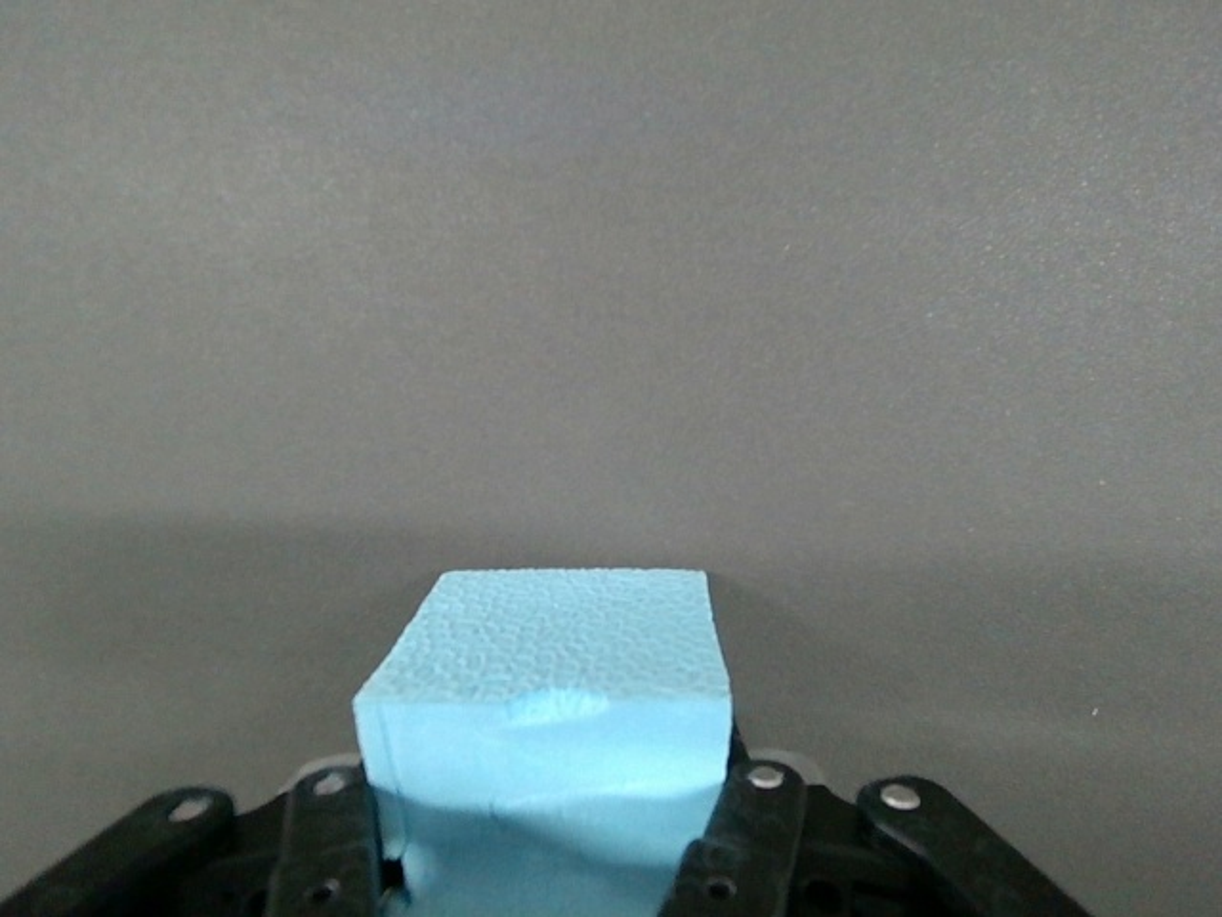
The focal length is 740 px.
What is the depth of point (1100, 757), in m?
0.158
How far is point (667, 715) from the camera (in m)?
0.107
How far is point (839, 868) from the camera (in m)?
0.104
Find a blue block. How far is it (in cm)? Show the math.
Pixel: (545, 711)
Opposite edges: (359, 743), (728, 743)
Apparent size = 728 - 359 = 369 px
Physical size: about 5.4 cm
Distance from the camera = focal length * physical size / apparent size = 740 * 5.4 / 369 = 10.8 cm
